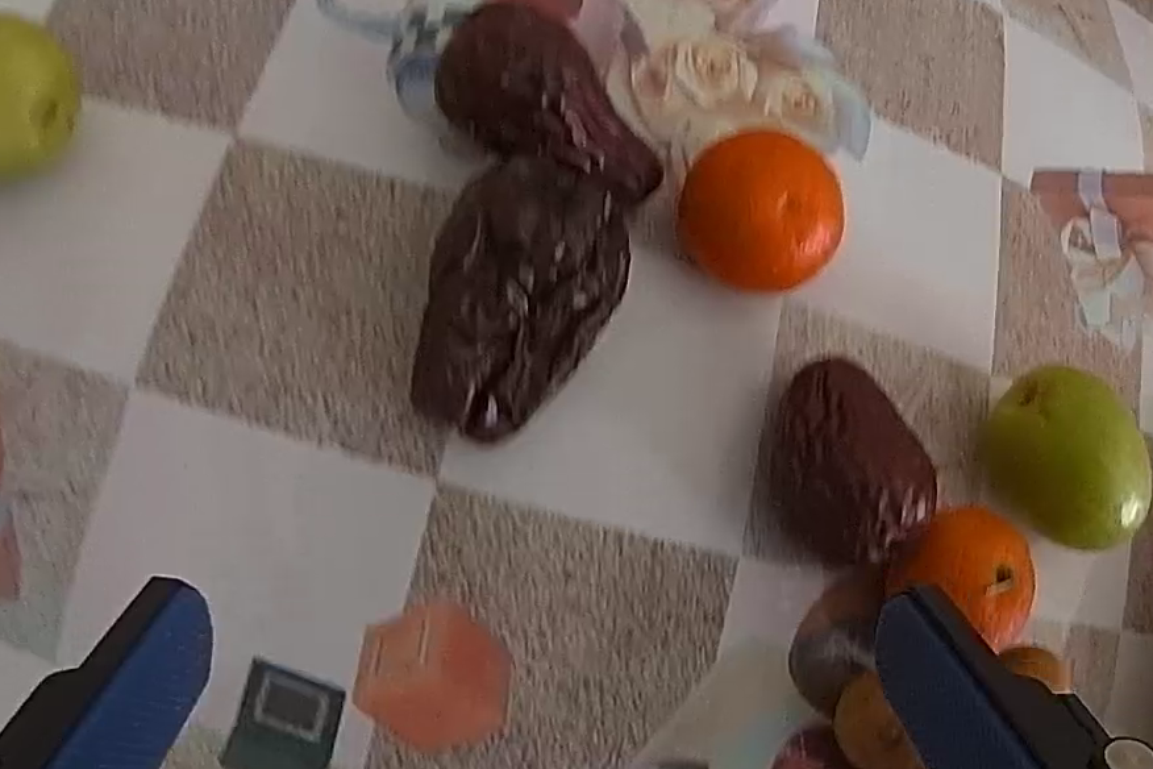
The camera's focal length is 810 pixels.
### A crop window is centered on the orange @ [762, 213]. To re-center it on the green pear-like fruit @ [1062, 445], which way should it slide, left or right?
Right.

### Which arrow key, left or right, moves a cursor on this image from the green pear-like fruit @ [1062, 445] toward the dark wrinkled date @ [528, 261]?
Left.

